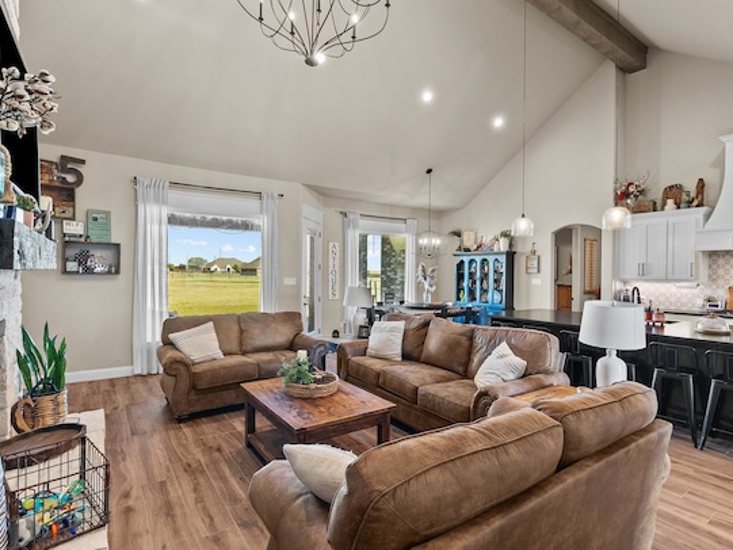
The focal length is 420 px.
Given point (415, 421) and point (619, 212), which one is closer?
point (415, 421)

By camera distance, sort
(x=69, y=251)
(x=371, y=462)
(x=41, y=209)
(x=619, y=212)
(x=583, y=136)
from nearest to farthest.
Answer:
(x=371, y=462) → (x=41, y=209) → (x=619, y=212) → (x=69, y=251) → (x=583, y=136)

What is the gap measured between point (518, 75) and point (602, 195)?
2.24m

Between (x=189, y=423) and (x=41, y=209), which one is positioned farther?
(x=189, y=423)

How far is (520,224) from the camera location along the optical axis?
4.65m

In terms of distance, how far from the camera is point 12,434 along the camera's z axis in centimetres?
260

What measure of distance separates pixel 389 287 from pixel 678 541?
691 centimetres

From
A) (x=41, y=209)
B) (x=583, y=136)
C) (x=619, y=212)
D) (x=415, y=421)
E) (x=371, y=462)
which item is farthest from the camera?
(x=583, y=136)

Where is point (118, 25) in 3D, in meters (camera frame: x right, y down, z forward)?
(-2.31, -2.34, 4.05)

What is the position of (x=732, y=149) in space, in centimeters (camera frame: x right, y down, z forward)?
(464, -159, 505)

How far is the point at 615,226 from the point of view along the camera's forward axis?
429cm

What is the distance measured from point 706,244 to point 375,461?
20.3ft

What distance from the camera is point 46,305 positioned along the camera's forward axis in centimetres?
508

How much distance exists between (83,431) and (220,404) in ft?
5.87

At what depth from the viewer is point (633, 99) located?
6324 millimetres

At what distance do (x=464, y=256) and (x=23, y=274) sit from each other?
6.80 metres

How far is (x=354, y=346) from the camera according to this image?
4.56 metres

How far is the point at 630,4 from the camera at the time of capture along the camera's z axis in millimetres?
4637

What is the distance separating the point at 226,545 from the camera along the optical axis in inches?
86.4

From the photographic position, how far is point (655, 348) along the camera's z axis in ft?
12.2

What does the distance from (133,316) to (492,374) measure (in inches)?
181

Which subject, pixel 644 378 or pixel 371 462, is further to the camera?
pixel 644 378

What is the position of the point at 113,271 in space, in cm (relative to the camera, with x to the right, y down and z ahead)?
(-314, -4, 538)
